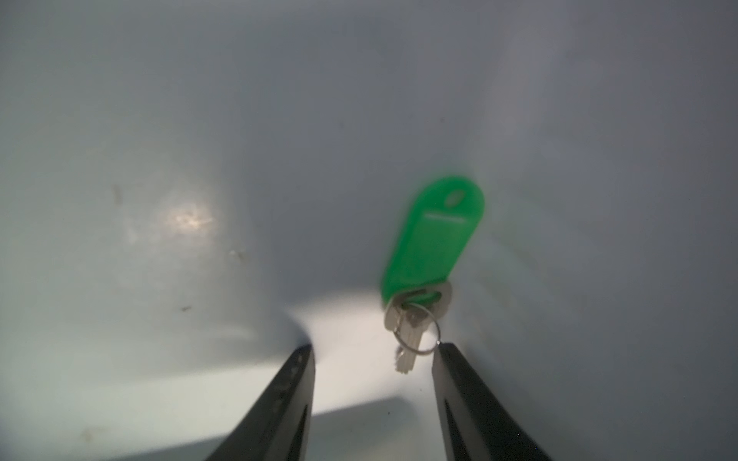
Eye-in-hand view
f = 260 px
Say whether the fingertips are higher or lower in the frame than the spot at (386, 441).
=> The fingertips are higher in the frame.
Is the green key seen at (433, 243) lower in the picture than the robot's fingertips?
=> No.
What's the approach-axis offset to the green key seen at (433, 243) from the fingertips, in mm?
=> It's 7 millimeters.
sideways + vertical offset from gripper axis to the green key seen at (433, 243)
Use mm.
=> It's 15 millimeters to the right and 48 millimeters up in the gripper's frame.
